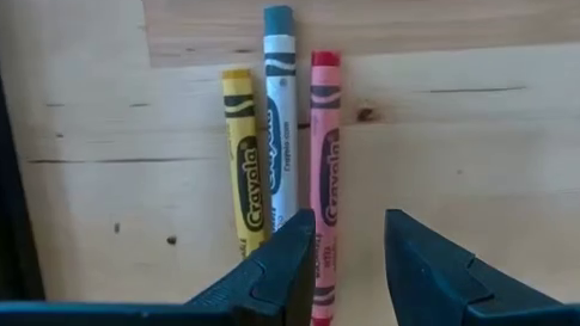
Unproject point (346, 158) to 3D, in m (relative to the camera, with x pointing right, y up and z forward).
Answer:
(0.017, 0.001, 0.116)

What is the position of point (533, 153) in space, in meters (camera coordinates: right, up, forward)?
(0.071, 0.003, 0.106)

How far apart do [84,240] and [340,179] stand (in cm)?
8.9

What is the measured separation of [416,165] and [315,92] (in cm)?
3.7

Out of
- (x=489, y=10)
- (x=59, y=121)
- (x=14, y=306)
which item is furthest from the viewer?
(x=59, y=121)

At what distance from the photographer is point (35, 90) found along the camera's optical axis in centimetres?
12.6

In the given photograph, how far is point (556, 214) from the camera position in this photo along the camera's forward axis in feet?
0.36

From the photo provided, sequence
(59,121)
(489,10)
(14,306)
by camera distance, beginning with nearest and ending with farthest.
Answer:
(14,306), (489,10), (59,121)

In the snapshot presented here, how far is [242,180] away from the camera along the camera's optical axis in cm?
11.5

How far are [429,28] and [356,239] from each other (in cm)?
6.6

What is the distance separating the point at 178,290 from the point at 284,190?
54 millimetres

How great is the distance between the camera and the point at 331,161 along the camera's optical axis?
0.11 metres

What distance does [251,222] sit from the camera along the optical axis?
0.12 meters

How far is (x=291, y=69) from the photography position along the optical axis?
10.7cm

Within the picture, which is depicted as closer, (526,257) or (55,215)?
(526,257)

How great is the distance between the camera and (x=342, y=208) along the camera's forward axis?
11.9cm

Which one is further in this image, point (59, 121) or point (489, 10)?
point (59, 121)

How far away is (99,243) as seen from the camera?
5.28 inches

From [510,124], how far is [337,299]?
2.96 inches

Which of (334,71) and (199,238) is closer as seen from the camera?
(334,71)

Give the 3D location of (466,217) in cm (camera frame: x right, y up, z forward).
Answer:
(5.4, -1.7, 11.3)

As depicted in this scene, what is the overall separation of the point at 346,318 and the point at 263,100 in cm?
7.5

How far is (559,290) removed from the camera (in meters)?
0.11
